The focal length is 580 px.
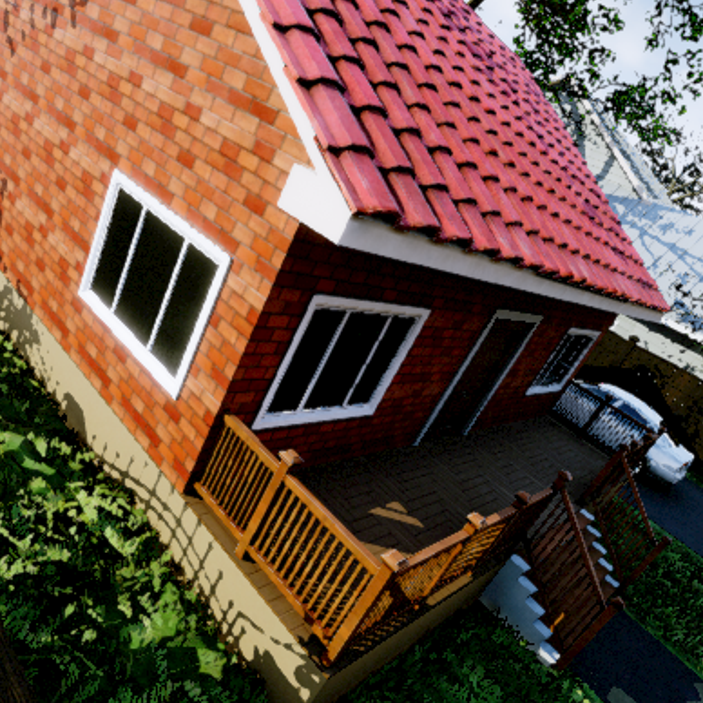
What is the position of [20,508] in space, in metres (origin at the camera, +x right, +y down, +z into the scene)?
(-2.96, 1.40, 4.80)

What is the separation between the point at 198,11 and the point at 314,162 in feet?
7.38

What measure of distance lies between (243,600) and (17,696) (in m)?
3.28

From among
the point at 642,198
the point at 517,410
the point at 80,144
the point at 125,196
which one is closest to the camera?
the point at 125,196

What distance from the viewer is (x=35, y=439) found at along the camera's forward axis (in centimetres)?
570

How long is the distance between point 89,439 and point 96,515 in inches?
47.3

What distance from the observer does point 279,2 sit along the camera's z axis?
416 centimetres

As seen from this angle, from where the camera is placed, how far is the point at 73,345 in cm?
617

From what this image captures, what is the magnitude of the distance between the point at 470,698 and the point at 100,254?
5.80 m

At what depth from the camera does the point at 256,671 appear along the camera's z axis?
4.48 meters

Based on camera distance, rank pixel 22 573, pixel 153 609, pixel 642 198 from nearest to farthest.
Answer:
pixel 22 573 < pixel 153 609 < pixel 642 198

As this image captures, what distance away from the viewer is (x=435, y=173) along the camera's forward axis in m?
4.81

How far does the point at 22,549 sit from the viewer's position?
14.1 feet

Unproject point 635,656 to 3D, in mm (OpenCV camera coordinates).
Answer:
(3626, 3972, 7743)

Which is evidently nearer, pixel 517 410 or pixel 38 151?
pixel 38 151

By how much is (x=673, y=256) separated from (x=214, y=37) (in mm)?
20336

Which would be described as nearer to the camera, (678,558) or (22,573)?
(22,573)

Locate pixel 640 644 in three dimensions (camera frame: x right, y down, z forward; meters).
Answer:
(3.85, 3.97, 8.09)

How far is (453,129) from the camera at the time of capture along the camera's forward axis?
5.99m

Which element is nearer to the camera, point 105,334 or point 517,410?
point 105,334

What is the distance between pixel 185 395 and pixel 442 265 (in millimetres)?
2456

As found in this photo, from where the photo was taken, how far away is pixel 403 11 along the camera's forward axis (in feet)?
22.5

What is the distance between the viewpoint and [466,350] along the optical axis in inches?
311
